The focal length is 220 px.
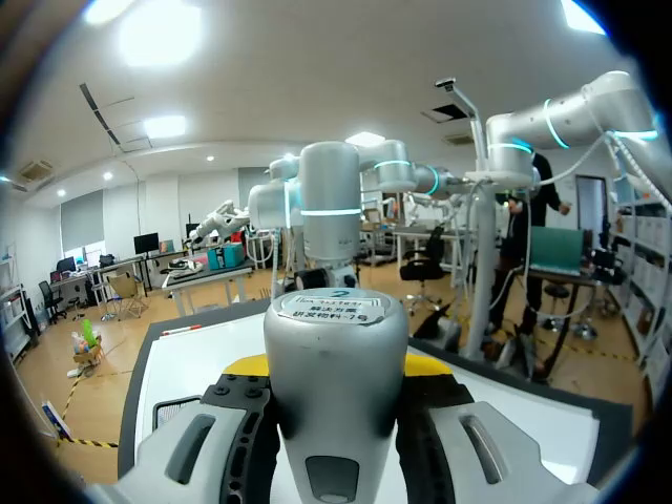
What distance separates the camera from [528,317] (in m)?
1.319

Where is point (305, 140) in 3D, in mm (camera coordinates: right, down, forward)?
(-713, -2331, 3838)

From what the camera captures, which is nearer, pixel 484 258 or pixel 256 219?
pixel 256 219

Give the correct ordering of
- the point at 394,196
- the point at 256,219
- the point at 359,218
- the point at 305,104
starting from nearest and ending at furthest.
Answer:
the point at 359,218
the point at 256,219
the point at 305,104
the point at 394,196

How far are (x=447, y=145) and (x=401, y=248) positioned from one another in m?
2.624

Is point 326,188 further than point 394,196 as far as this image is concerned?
No

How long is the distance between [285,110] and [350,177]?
3086 mm

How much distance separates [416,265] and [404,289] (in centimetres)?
90.5

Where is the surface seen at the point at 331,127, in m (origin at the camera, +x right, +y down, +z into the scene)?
(-0.180, -2.283, 3.345)

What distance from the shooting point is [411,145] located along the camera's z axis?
419.6cm

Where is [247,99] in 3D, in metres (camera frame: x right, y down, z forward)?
(-1.165, -1.986, 2.028)

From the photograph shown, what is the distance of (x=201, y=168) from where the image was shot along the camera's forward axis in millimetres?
3916

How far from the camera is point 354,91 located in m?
2.195

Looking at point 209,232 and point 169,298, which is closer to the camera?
point 209,232

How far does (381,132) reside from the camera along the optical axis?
142.09 inches

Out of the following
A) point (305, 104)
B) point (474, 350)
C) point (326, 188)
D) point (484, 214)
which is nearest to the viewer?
point (326, 188)

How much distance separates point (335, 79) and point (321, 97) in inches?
17.64

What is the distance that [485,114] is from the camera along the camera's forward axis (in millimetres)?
2312

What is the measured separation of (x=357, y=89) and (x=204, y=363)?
2.970 meters

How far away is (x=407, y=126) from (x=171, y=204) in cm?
501.9

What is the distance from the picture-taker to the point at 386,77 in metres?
1.841

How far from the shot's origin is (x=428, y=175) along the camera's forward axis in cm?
77.7

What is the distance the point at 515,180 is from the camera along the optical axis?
37.3 cm
